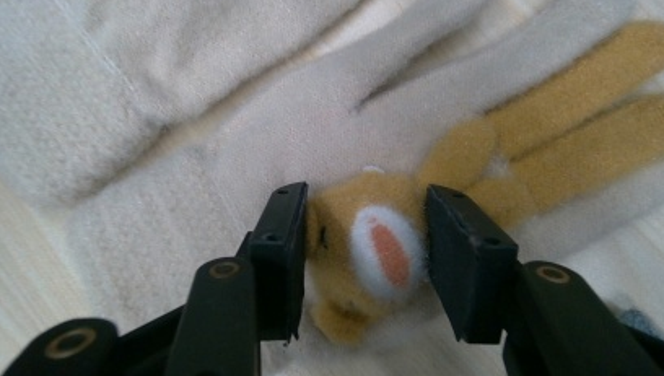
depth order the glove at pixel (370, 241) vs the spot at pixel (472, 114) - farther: The spot at pixel (472, 114).
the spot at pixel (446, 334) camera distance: 11.6 cm.
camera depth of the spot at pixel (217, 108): 13.0 cm.
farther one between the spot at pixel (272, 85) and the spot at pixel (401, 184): The spot at pixel (272, 85).
